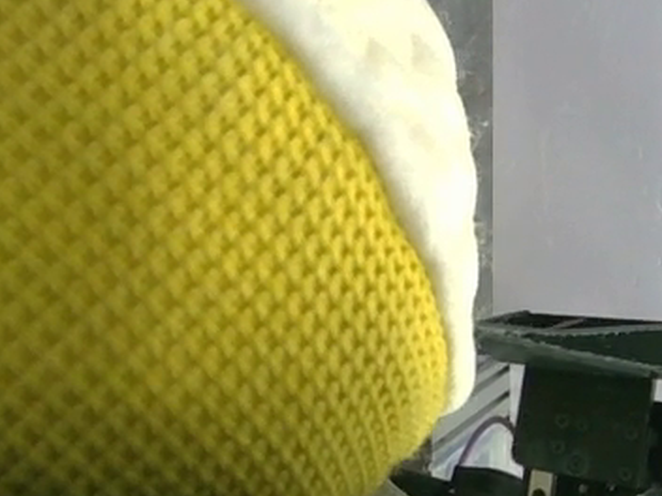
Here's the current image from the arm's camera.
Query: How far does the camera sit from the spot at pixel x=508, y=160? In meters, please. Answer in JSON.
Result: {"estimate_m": 0.886}
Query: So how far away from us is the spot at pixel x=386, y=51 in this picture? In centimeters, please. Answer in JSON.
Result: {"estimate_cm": 8.2}
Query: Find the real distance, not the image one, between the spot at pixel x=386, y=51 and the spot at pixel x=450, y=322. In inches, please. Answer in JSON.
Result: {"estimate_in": 1.1}
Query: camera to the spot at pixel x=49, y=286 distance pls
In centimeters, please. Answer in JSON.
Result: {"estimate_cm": 6.1}
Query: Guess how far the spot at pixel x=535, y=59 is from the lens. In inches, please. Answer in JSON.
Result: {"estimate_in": 33.6}
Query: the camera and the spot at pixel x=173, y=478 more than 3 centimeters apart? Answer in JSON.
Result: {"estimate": true}
